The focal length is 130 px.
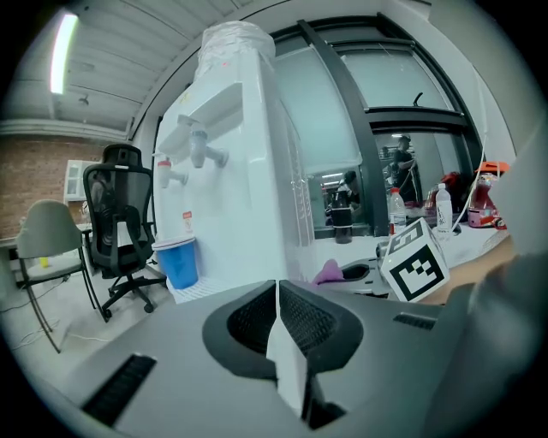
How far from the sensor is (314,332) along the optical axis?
0.061 m

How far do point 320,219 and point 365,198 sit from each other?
0.989ft

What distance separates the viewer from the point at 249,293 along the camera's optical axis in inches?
3.19

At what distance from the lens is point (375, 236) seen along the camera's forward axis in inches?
21.27

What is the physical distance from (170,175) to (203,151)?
0.373ft

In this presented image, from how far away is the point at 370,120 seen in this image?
50.8 cm

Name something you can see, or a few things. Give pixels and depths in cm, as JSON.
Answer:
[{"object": "blue cup", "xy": [179, 258], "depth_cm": 16.3}, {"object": "taps", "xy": [195, 150], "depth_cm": 12.9}]

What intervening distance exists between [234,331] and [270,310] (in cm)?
4.4

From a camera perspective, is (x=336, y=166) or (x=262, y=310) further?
(x=336, y=166)

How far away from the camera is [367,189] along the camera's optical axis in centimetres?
59.1

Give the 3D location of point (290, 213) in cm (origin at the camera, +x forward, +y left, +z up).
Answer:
(16.0, -1.9, 0.7)

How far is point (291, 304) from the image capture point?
0.280 ft

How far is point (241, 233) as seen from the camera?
17.2 centimetres

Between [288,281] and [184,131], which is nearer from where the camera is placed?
[288,281]

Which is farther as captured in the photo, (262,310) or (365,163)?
(365,163)

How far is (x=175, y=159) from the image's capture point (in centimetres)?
22.5

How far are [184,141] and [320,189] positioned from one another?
2.499ft

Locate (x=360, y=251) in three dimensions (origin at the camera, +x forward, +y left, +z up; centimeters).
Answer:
(46.0, -33.9, -13.1)
